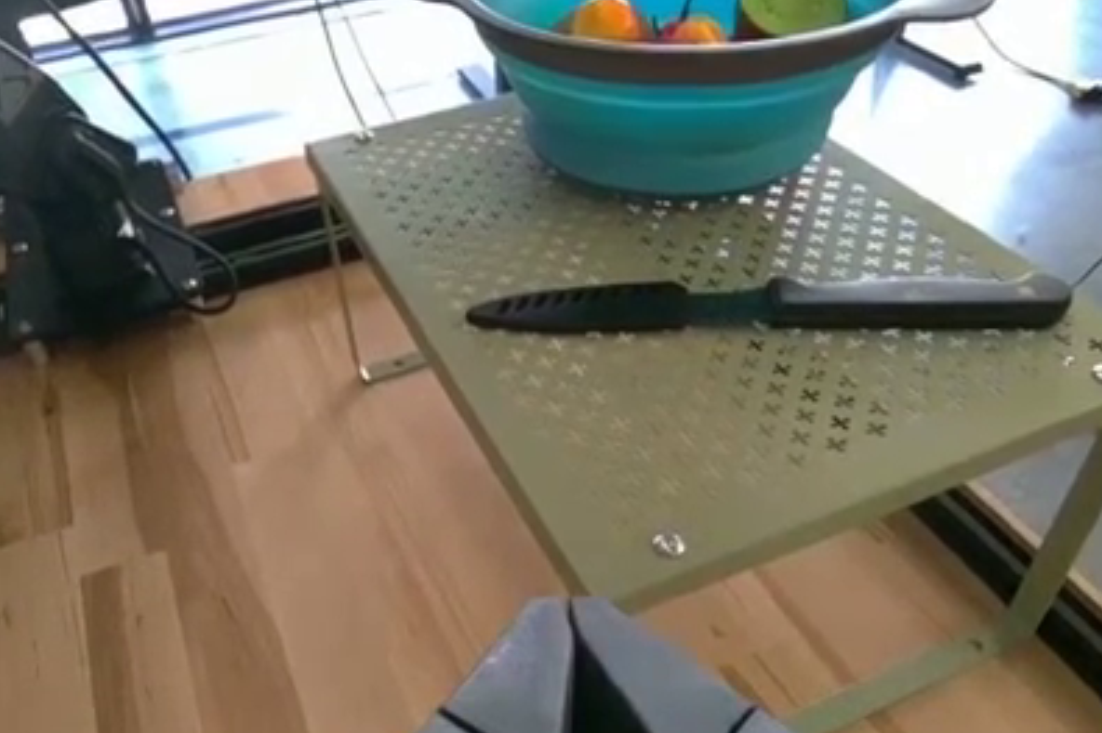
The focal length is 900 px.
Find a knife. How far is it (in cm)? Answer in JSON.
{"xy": [874, 305], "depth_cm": 32.6}
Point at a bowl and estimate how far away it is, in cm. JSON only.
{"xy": [657, 121], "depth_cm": 34.8}
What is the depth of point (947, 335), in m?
0.325
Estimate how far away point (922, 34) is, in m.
2.990
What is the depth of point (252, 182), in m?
0.752
